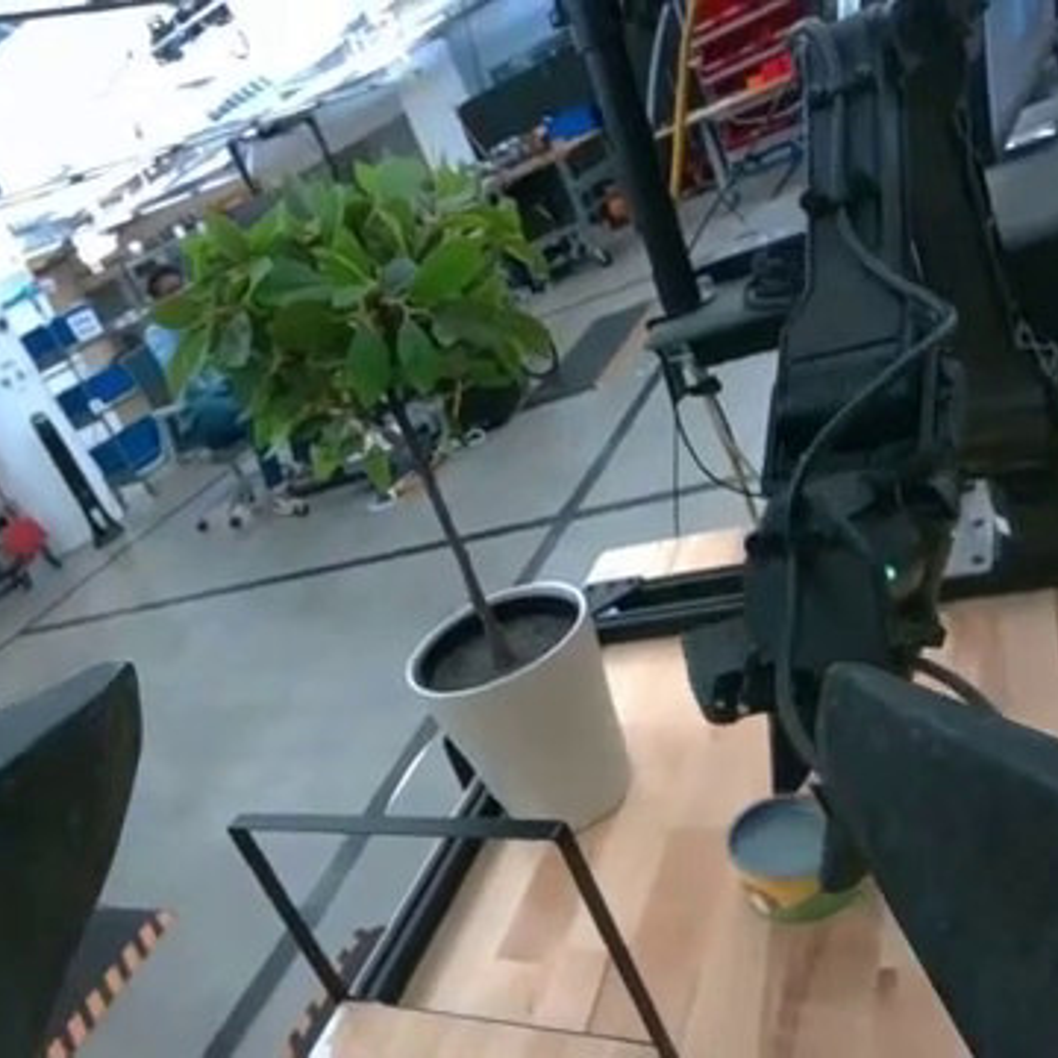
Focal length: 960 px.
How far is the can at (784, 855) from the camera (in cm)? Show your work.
Physical size ~ 6.7 cm
Edges: (761, 804), (813, 919)
Size in the image = sqrt((813 - 761)**2 + (919 - 804)**2) = 126 px
Depth = focal length * physical size / size in the image = 960 * 6.7 / 126 = 51.0 cm
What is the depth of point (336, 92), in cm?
571.4
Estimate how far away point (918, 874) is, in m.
0.089
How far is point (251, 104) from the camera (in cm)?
567.2
